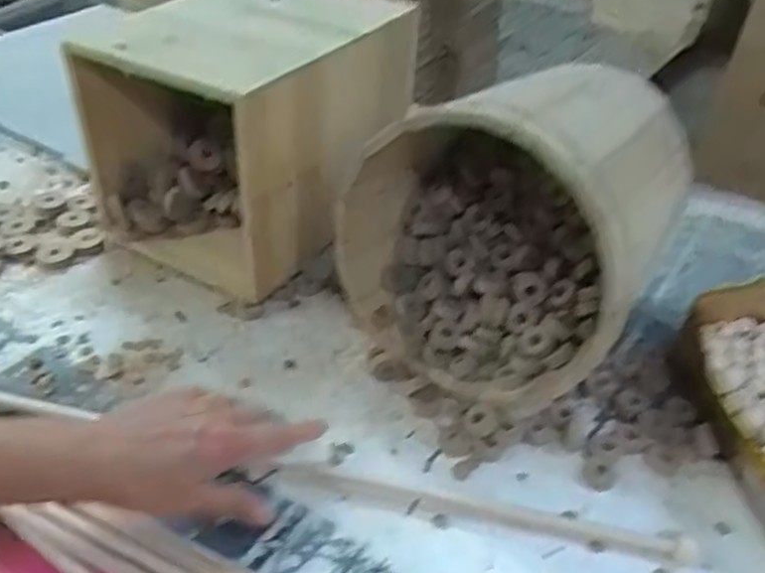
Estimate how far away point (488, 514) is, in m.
0.491
